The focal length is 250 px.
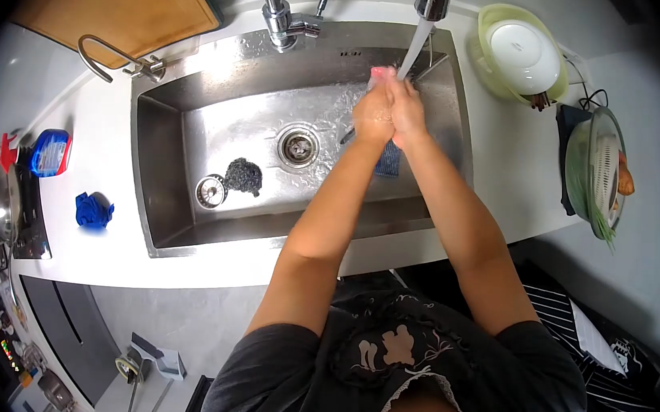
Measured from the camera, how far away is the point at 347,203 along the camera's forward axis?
304 millimetres

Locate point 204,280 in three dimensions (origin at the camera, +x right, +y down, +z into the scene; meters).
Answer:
(-0.293, 0.172, 0.504)

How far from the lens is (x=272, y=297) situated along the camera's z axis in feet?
0.798

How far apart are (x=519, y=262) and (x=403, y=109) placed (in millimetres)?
874

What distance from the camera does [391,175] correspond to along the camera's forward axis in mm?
673

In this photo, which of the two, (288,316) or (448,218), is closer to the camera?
(288,316)

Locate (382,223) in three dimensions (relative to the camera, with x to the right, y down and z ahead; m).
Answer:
(0.134, 0.044, 0.617)

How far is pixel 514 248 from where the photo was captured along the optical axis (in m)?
0.785

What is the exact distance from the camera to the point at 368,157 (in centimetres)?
33.1

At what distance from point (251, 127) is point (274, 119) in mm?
68

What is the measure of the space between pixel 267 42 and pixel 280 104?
9.03 inches

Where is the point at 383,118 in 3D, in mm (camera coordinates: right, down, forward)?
(77, -127, 337)

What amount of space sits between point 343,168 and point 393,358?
25.1 cm

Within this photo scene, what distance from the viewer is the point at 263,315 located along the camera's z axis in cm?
22.9

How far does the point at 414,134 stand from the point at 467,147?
22.6 centimetres

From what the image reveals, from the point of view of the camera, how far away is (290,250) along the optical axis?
0.914ft

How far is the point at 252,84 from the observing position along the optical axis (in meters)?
0.548

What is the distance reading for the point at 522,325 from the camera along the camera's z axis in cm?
17.9

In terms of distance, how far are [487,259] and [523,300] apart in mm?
72
